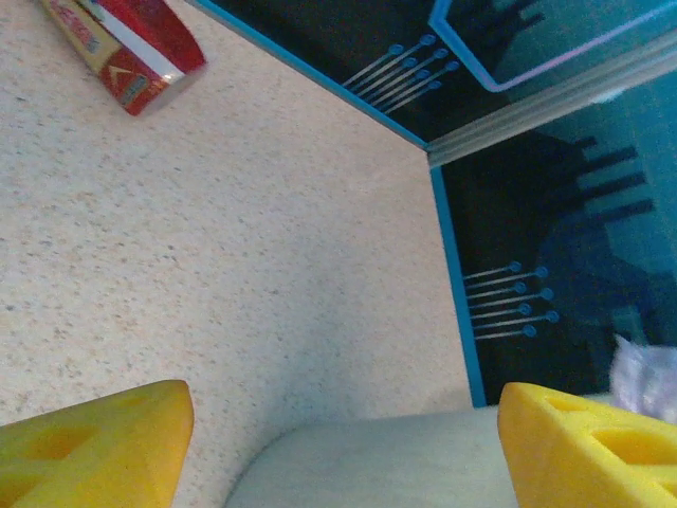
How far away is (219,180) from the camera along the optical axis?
1.229ft

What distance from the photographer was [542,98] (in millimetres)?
678

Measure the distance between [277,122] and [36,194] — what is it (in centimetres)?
26.0

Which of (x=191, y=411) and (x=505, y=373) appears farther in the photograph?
(x=505, y=373)

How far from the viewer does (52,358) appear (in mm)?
243

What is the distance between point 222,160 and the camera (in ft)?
1.257

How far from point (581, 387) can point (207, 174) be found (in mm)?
613

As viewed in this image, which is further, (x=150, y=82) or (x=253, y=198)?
(x=253, y=198)

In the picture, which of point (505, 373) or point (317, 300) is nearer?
point (317, 300)

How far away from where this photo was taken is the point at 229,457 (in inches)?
12.30

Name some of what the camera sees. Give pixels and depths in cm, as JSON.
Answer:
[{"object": "blue-trimmed back wall", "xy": [497, 212], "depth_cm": 73.4}]

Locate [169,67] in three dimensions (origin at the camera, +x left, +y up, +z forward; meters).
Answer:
(0.117, 0.129, 0.284)

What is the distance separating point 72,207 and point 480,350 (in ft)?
2.148

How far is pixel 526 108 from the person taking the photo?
695 mm

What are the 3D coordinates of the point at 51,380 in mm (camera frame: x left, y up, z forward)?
(169, -75, 240)

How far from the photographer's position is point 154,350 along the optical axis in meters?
0.290

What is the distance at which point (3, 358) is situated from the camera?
0.741ft

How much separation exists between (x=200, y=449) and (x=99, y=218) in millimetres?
180
